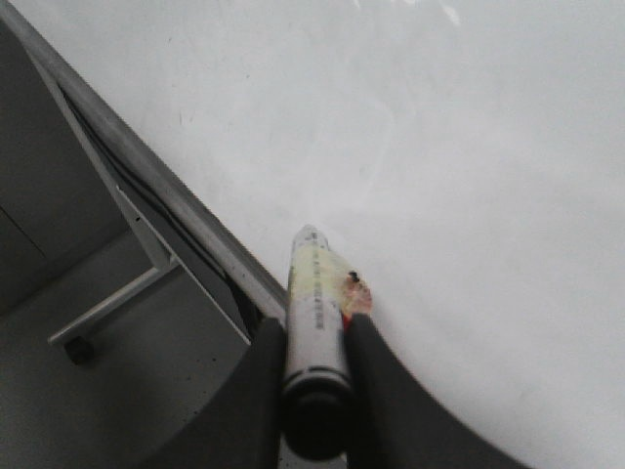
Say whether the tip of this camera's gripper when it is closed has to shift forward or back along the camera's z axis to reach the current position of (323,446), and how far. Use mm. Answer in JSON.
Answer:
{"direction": "back", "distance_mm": 29}

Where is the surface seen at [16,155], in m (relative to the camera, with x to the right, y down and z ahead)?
(-0.599, -0.137, 0.962)

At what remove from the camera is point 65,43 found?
38.8cm

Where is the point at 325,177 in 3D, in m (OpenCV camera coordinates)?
(0.004, -0.022, 0.228)

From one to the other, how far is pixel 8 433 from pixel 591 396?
128.2 centimetres

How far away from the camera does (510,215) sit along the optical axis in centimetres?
17.4

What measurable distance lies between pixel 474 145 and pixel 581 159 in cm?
3.6

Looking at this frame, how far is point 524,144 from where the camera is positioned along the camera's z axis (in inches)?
6.60

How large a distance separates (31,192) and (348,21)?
1057 mm

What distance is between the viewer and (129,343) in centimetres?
119.9

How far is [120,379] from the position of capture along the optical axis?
3.762ft

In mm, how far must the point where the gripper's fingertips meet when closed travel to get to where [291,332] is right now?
13

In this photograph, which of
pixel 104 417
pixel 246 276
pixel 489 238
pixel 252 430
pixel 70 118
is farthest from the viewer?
pixel 104 417

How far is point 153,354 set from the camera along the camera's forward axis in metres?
1.179

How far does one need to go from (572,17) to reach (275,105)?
13.5 centimetres

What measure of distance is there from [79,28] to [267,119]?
22.0 centimetres

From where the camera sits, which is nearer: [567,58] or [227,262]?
[567,58]

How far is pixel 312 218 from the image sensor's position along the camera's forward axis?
0.779 feet

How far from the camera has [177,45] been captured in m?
0.288

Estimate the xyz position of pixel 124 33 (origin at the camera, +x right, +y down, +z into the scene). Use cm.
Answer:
(-13.0, -12.9, 32.7)

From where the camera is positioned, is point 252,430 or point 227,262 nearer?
point 252,430

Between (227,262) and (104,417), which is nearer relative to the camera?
(227,262)

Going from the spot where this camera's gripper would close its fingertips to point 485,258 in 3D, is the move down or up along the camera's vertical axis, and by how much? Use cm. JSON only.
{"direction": "up", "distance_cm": 1.9}

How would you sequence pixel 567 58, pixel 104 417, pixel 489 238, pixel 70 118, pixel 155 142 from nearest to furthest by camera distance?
pixel 567 58
pixel 489 238
pixel 155 142
pixel 70 118
pixel 104 417

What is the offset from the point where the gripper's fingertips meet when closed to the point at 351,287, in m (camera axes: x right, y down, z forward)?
(0.009, -0.014, 0.020)

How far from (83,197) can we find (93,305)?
297mm

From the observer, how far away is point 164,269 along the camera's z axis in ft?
4.060
